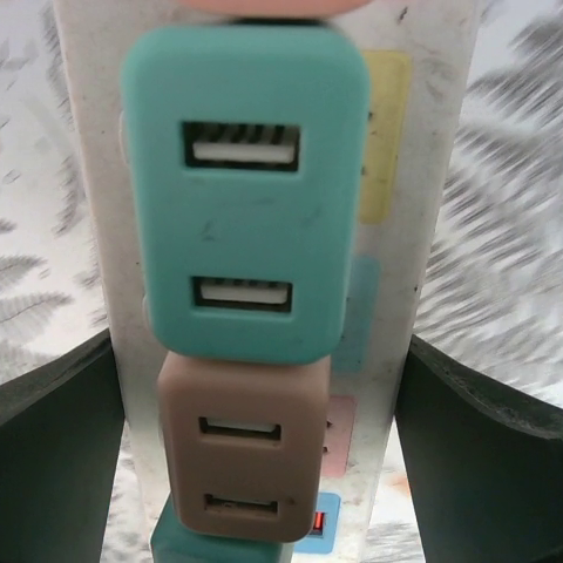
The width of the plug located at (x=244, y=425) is 31 mm.
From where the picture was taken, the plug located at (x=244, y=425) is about 92 mm away.
